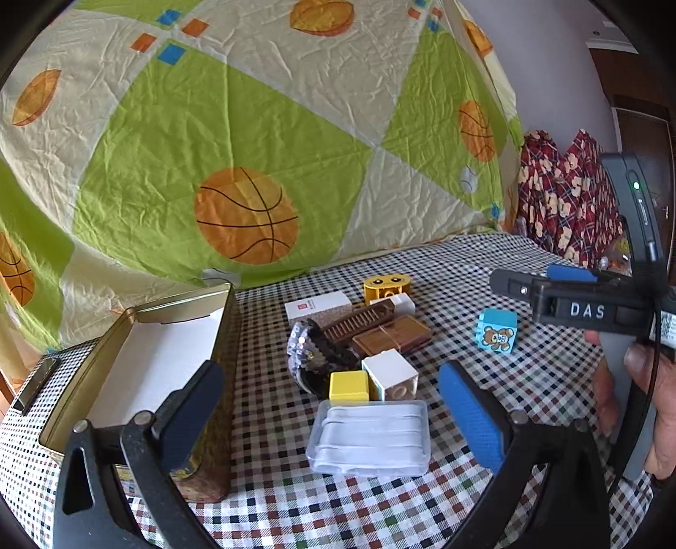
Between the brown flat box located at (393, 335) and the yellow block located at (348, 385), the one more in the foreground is the yellow block.
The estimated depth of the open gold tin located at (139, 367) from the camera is 0.257 metres.
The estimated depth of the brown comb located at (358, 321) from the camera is 0.272 metres.
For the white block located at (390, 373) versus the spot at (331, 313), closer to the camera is the white block located at (390, 373).
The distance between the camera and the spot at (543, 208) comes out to 0.549 metres.
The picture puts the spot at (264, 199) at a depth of 0.368 metres.
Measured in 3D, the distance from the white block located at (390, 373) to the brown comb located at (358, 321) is 0.091 metres.
